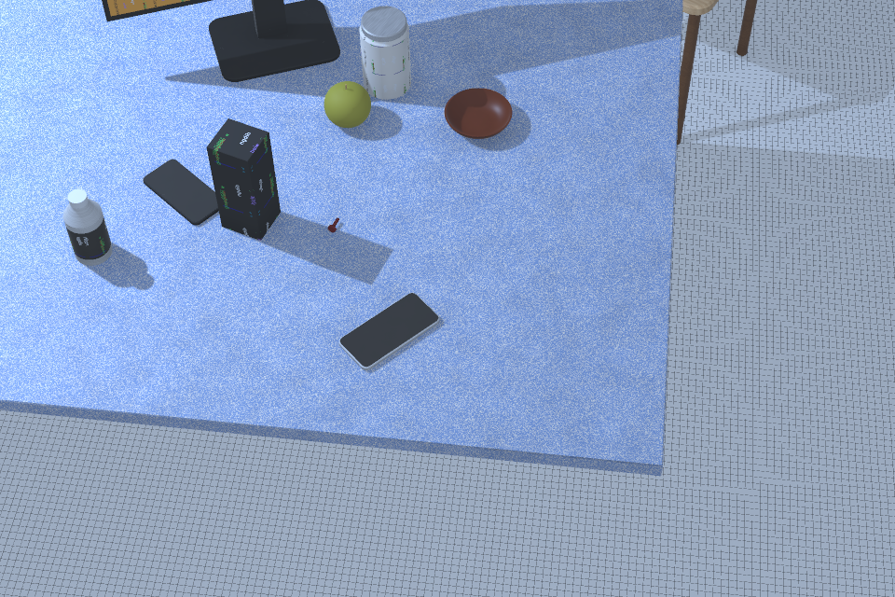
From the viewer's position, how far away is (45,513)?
324.8 cm

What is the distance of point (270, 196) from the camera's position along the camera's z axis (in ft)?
8.28

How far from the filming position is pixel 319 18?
9.389 feet

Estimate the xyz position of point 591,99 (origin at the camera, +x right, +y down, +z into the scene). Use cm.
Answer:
(25.6, -35.4, 274.1)

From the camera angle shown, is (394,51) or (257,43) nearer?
(394,51)

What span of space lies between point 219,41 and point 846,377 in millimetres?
1584

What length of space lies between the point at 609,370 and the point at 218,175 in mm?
692

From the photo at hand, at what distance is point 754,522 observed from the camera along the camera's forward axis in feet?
10.56

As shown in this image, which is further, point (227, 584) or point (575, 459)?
point (227, 584)

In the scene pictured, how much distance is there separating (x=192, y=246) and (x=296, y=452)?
2.953 ft

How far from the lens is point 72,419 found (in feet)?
11.13

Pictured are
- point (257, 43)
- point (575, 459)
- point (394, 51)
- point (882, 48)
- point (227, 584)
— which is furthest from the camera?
point (882, 48)

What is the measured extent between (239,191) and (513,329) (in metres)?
0.49

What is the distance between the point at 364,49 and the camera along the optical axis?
104.91 inches

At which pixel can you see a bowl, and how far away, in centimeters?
[478, 113], 271.7 centimeters

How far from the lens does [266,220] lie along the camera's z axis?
2.54 metres

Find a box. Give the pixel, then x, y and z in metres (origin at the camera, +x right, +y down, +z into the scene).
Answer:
[244,178], at (-0.320, -0.189, 2.433)

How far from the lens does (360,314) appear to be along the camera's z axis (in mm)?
2454

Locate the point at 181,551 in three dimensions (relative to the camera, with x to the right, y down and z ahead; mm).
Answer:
(-551, 524, 3190)
